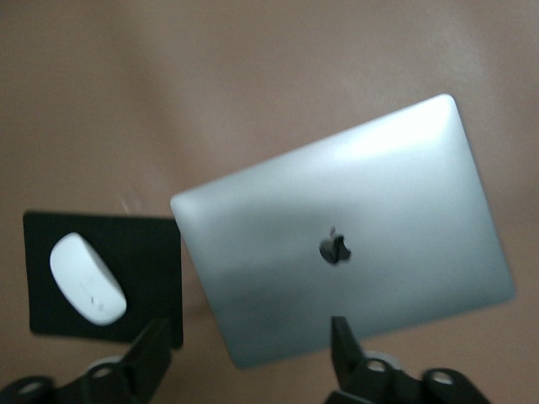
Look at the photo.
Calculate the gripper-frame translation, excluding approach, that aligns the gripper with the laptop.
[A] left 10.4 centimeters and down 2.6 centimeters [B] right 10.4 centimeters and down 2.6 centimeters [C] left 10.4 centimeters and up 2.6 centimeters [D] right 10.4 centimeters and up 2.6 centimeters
D
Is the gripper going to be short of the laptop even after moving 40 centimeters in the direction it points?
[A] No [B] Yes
A
